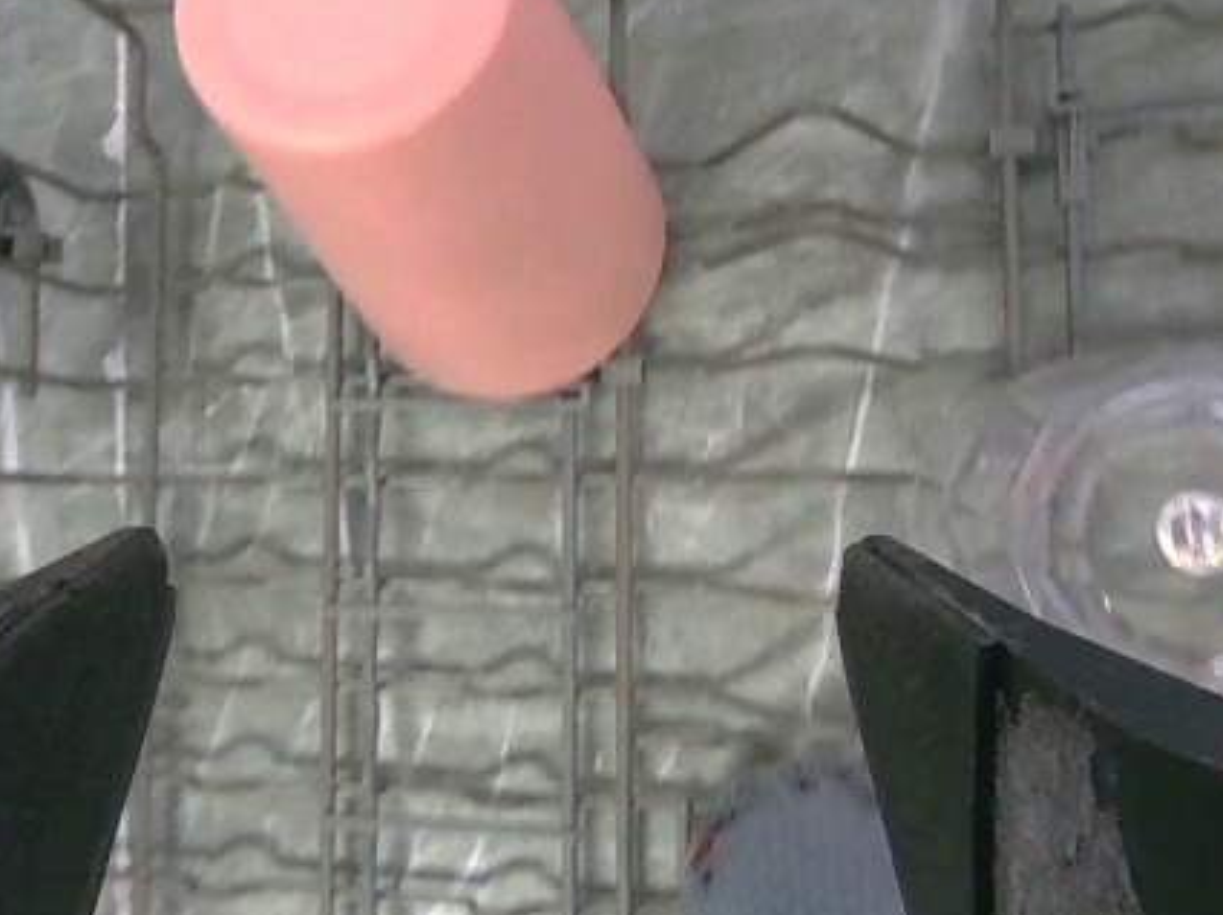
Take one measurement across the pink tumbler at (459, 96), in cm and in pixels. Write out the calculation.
Physical span ≈ 6.6 cm
Edges: (277, 201), (577, 29)
Span in pixels = sqrt((577 - 277)^2 + (201 - 29)^2) = 346 px
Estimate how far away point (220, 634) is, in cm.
33.8
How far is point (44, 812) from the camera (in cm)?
10.9
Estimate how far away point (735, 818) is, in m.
0.269
